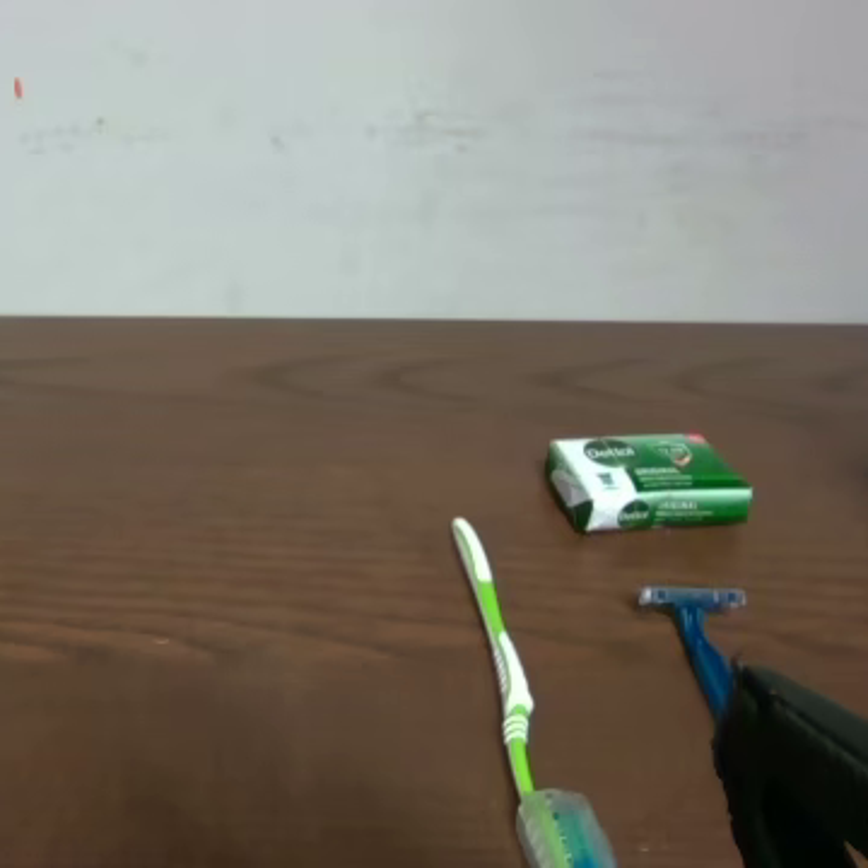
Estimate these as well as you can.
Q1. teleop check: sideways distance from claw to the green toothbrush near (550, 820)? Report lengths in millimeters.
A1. 71 mm to the right

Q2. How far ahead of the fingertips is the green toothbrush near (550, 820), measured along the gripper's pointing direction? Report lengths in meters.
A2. 0.097 m

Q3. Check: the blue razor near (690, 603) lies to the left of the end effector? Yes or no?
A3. No

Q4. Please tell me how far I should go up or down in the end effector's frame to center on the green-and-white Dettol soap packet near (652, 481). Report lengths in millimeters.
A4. 117 mm down

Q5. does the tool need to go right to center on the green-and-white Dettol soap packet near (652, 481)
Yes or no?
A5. Yes

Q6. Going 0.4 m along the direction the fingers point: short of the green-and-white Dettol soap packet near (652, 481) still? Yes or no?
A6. No

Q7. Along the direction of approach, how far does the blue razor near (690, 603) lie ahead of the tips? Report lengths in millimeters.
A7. 202 mm

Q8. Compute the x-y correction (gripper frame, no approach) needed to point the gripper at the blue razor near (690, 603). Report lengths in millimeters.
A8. 157 mm to the right and 142 mm down

